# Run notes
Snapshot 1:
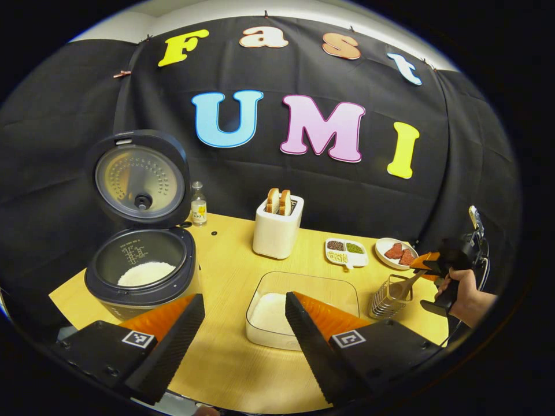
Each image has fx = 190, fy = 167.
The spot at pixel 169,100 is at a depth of 26.6 inches.
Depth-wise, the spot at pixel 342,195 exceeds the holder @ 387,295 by 18.6 inches.
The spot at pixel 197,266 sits 13.7 inches from the camera.
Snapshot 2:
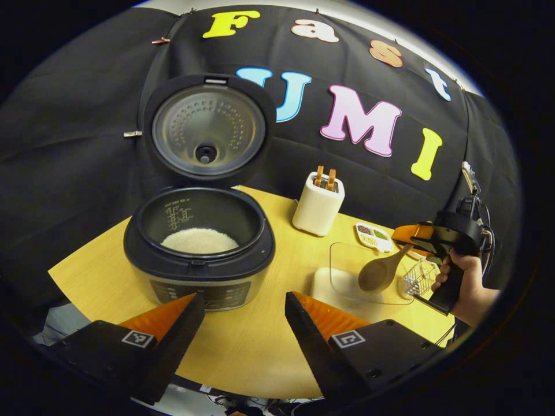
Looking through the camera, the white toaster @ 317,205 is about 21.5 inches away.
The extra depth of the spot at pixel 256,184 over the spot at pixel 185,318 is 30.3 inches.
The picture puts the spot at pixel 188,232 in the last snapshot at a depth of 14.6 inches.
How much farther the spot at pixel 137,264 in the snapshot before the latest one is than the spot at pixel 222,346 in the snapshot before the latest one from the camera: 3.8 inches.
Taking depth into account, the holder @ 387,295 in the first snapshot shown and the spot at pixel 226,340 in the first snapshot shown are 14.4 inches apart.
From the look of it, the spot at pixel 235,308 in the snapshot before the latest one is 14.6 inches from the camera.
